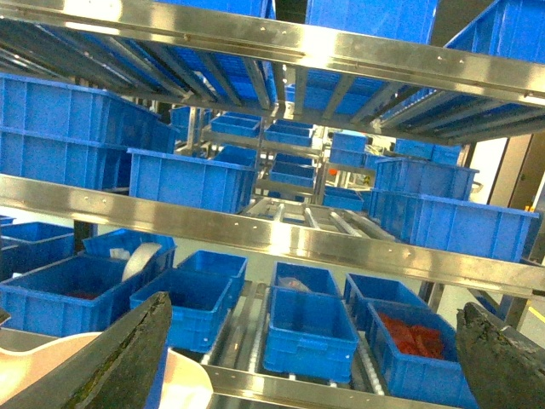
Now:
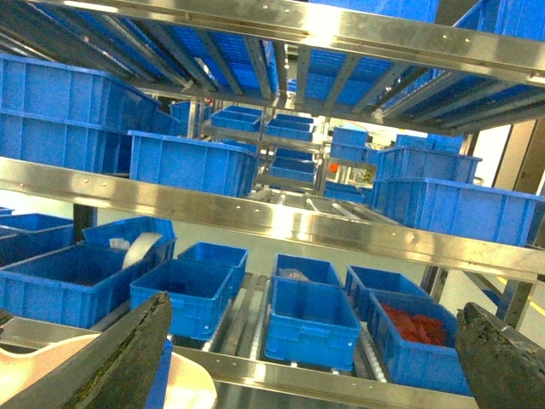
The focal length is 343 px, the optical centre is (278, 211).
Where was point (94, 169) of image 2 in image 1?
[94, 186]
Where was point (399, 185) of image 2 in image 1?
[396, 198]
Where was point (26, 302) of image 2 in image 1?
[28, 316]
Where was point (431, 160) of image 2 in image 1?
[428, 172]
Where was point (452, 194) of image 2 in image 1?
[448, 211]
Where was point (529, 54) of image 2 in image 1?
[522, 76]
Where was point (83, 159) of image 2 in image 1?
[84, 175]
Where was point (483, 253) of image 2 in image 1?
[478, 269]
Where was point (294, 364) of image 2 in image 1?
[292, 376]
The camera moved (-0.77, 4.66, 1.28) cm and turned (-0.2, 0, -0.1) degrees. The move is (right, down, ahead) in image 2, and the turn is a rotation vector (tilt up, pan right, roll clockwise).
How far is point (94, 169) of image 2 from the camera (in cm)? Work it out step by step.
Match in image 1: (94, 186)
Lens distortion: small
Corrected for the turn = (94, 186) rotated by (0.2, 0, 0.1) degrees = (94, 184)
Disparity in y = 184 - 169 = 15 px
Pixels from centre = 184 - 211 = -27 px
Depth = (focal length * move down - pixels from centre * move ahead) / disparity = (343 * 4.66 - (-27) * 1.28) / 15 = (1598.38 - (-34.56)) / 15 = 1632.94 / 15 = 108.9 cm
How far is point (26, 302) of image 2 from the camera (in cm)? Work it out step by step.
Match in image 1: (28, 316)
Lens distortion: small
Corrected for the turn = (28, 316) rotated by (0.2, 0, 0.1) degrees = (28, 314)
Disparity in y = 314 - 302 = 12 px
Pixels from centre = 314 - 211 = 103 px
Depth = (focal length * move down - pixels from centre * move ahead) / disparity = (343 * 4.66 - 103 * 1.28) / 12 = (1598.38 - 131.84) / 12 = 1466.54 / 12 = 122.2 cm
